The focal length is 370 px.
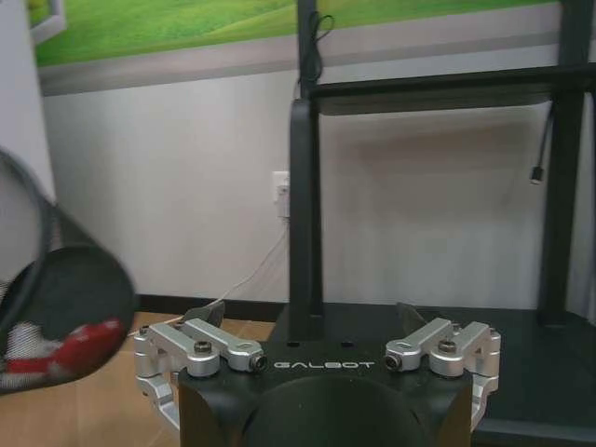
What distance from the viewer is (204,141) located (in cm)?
102.7

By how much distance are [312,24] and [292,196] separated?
14.95 inches

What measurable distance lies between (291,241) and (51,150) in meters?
0.922

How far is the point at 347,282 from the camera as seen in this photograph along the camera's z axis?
39.15 inches

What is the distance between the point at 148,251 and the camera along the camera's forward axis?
3.731 ft

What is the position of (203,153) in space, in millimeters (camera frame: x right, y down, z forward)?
(-254, -203, 1034)

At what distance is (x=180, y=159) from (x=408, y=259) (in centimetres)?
69.4

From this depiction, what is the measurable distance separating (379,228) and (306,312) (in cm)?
36.2

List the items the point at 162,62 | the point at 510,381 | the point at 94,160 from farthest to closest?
the point at 94,160
the point at 162,62
the point at 510,381

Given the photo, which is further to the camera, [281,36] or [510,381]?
[281,36]

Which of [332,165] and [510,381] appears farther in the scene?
[332,165]

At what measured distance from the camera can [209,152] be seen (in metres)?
1.029

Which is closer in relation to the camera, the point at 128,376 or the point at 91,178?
the point at 128,376

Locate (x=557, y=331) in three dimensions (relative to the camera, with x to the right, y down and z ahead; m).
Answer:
(0.558, 0.225, 0.761)

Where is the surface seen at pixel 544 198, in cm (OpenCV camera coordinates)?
(59.0, -6.1, 84.8)

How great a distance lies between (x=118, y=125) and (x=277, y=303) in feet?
2.319

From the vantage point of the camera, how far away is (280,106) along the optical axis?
3.143 ft

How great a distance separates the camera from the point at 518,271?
88.6cm

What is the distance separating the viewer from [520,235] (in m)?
0.872

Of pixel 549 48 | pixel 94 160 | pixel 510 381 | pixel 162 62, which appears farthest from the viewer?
pixel 94 160

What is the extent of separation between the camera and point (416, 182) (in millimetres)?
909

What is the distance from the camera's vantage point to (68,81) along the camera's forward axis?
108.8 centimetres

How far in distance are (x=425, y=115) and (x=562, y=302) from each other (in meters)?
0.512
